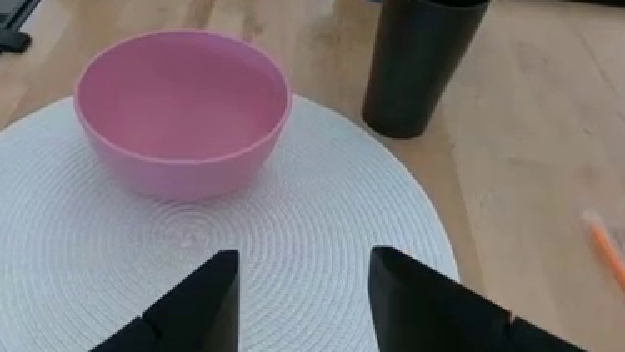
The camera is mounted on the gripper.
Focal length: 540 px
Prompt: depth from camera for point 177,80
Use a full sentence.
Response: Relative to the camera, point 177,80 sits at a depth of 42.2 cm.

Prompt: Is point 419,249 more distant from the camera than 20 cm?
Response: yes

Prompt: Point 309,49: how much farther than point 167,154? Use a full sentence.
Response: The front-to-back separation from point 167,154 back to point 309,49 is 13.1 cm.

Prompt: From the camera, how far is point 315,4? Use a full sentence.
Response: The camera is separated from point 315,4 by 61.5 cm.

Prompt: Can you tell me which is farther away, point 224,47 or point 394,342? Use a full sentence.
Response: Ranking point 224,47 and point 394,342 by depth, the farther comes out as point 224,47.

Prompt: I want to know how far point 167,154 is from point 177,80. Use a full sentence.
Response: From point 167,154 to point 177,80 it is 5.9 cm.

